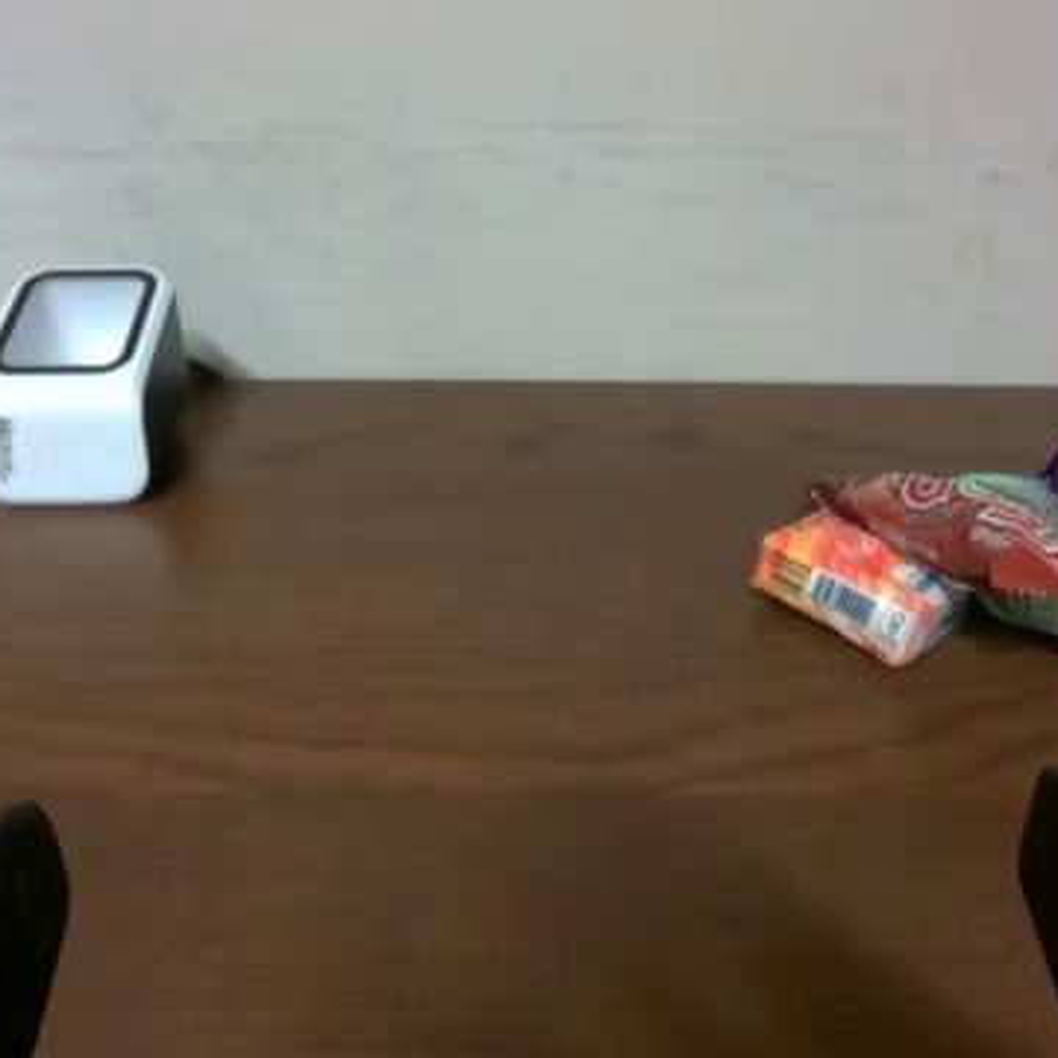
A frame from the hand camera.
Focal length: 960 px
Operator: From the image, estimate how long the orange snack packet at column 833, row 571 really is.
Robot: 7.8 cm.
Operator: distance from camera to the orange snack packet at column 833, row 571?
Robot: 38.7 cm.
